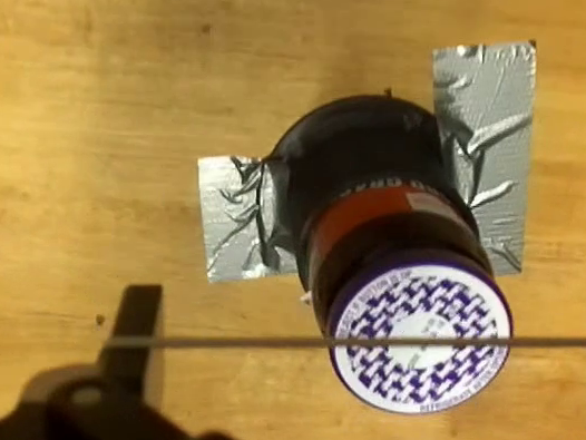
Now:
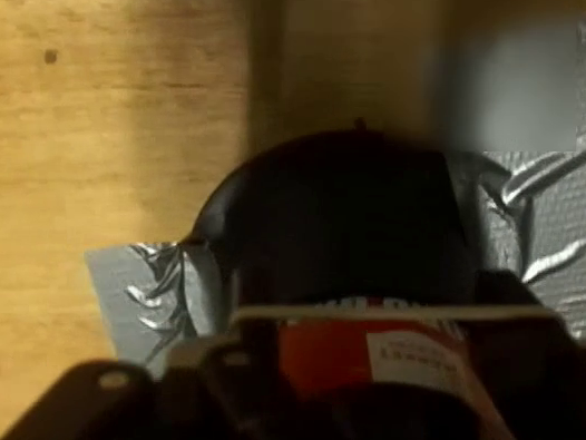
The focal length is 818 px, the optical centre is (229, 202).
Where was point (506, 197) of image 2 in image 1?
[469, 148]
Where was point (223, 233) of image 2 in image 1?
[297, 151]
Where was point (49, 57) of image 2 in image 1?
[205, 28]
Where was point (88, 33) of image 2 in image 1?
[233, 17]
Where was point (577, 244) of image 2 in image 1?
[507, 183]
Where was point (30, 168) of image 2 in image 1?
[175, 99]
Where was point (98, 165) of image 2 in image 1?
[220, 102]
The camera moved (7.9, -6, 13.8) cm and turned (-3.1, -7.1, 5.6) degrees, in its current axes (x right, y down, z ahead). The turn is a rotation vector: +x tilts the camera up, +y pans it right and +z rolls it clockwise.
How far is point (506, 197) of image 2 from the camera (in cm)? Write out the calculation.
Match in image 1: (469, 148)
Lens distortion: small
With the camera's turn undone = (469, 148) rotated by (3.1, 7.1, -5.6) degrees = (576, 70)
Disparity in y = 70 − 197 = -127 px
Pixels from centre = 70 − 202 = -132 px
Depth = (focal length × move down − pixels from centre × move ahead) / disparity = (818 × (-6) − (-132) × 13.8) / (-127) = (-4908 − (-1821.6)) / (-127) = -3086.4 / (-127) = 24.3 cm
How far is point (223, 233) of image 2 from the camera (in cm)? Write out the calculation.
Match in image 1: (297, 151)
Lens distortion: small
With the camera's turn undone = (297, 151) rotated by (3.1, 7.1, -5.6) degrees = (393, 93)
Disparity in x = 393 − 223 = 170 px
Pixels from centre = 393 − 229 = 164 px
Depth = (focal length × move right − pixels from centre × move ahead) / disparity = (818 × 7.9 − 164 × 13.8) / 170 = (6462.2 − 2263.2) / 170 = 4199 / 170 = 24.7 cm
